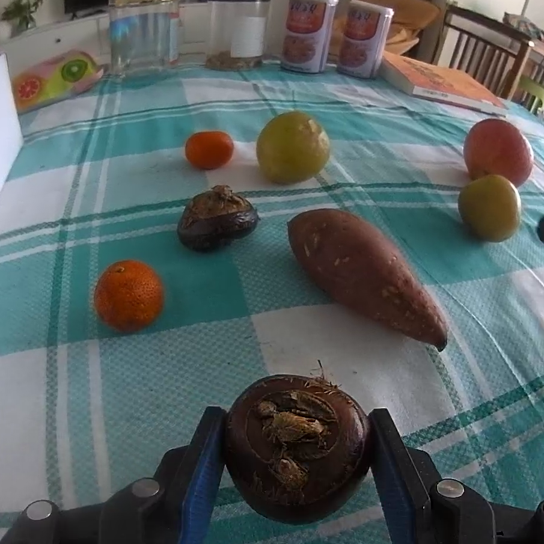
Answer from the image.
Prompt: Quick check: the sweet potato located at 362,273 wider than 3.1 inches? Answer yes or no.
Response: no

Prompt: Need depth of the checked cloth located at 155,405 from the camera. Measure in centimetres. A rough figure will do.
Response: 14 centimetres

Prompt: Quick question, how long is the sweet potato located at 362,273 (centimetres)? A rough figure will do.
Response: 10 centimetres

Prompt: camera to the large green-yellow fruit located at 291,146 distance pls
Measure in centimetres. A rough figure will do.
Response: 22 centimetres

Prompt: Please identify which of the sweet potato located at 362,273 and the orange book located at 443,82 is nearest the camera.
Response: the sweet potato

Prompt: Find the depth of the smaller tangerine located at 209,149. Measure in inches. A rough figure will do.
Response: 9 inches

